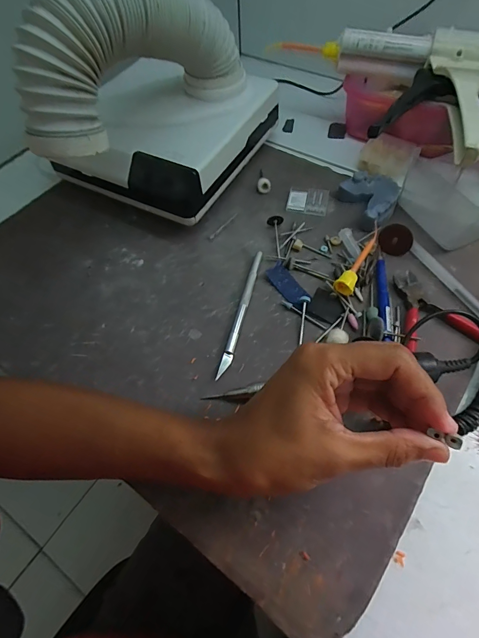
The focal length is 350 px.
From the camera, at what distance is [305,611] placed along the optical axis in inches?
8.60

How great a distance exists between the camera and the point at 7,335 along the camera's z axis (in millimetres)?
312

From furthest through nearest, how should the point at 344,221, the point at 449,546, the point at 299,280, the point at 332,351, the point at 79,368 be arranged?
the point at 344,221, the point at 299,280, the point at 79,368, the point at 449,546, the point at 332,351

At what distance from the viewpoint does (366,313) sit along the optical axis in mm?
315

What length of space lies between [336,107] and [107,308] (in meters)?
0.419

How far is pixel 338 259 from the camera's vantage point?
1.155 feet

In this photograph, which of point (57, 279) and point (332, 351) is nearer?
point (332, 351)

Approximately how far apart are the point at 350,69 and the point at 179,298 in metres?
0.335

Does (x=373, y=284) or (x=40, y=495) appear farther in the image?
(x=40, y=495)

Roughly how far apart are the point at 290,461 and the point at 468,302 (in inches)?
9.42

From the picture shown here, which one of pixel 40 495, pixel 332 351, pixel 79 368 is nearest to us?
pixel 332 351

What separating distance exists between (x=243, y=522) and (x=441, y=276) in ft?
0.915

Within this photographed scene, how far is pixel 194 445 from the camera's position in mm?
207

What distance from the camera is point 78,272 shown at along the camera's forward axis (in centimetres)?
35.4

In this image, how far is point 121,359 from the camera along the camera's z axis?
308 mm

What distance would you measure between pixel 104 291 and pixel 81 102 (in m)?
0.159

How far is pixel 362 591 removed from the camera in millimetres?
220

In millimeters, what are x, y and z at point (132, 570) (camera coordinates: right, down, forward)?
(-149, 349, 493)

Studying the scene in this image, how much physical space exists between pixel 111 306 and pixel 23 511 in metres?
0.802

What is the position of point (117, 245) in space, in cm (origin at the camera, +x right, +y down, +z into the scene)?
(-13.0, -7.8, 37.4)

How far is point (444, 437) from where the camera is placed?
18.2cm

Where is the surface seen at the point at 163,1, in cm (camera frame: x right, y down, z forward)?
(-6.0, -25.3, 27.7)

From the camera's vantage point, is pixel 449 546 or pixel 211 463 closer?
pixel 211 463
